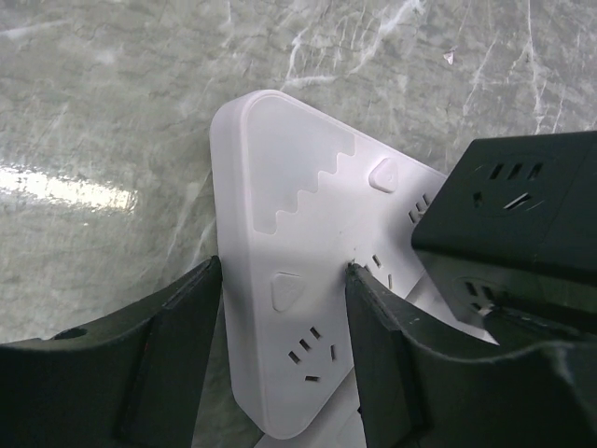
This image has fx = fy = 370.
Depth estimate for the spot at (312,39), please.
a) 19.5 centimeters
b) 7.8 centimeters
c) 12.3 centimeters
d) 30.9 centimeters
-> a) 19.5 centimeters
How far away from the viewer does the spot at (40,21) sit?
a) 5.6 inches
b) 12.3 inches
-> a) 5.6 inches
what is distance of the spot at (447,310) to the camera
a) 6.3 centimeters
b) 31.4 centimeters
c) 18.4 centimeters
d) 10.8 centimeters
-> c) 18.4 centimeters
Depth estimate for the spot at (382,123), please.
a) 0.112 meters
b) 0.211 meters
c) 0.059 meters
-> b) 0.211 meters
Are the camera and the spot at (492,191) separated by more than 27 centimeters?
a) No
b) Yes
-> a) No
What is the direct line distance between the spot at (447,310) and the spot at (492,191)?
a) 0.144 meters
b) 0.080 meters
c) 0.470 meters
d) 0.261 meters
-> b) 0.080 meters
